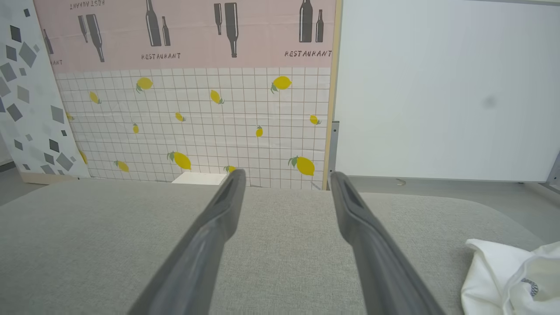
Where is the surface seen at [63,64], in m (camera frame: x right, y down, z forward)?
(-0.985, -0.422, 0.932)

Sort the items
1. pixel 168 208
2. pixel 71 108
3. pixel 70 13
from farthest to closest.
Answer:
pixel 71 108
pixel 70 13
pixel 168 208

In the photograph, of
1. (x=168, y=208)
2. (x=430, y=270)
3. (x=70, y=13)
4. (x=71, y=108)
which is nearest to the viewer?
(x=430, y=270)

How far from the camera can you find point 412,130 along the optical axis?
3.309ft

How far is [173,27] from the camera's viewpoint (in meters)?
0.827

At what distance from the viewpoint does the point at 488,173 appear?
103.7 cm

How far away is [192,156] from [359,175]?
0.839m

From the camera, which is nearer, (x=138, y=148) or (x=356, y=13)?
(x=356, y=13)

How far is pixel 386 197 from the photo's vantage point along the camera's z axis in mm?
447

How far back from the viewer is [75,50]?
2.971 ft

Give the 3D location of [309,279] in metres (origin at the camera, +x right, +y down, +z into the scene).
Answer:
(0.036, 0.147, 0.258)

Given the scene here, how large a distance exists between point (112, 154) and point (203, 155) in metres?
0.504

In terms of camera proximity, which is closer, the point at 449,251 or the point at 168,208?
the point at 449,251

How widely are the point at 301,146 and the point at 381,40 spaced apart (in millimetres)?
550

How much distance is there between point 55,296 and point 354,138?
3.489 ft

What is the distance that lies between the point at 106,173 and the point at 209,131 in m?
0.672

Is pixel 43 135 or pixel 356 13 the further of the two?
pixel 43 135

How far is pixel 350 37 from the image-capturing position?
89.9cm

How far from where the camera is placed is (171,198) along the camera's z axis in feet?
1.435

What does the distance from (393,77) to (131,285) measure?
42.53 inches

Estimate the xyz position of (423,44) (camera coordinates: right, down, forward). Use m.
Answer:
(0.591, -0.465, 0.876)

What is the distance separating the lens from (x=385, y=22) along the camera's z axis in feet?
2.838

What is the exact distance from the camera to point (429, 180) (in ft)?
3.639
